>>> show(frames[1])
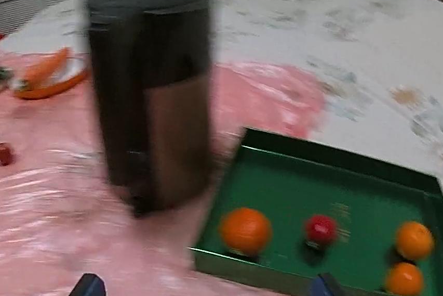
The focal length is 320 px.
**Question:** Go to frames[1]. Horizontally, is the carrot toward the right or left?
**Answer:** Left.

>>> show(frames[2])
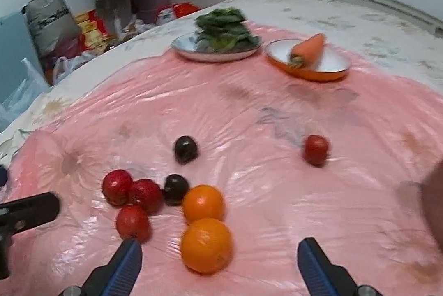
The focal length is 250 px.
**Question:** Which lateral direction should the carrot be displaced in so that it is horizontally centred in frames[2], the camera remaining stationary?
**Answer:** Left.

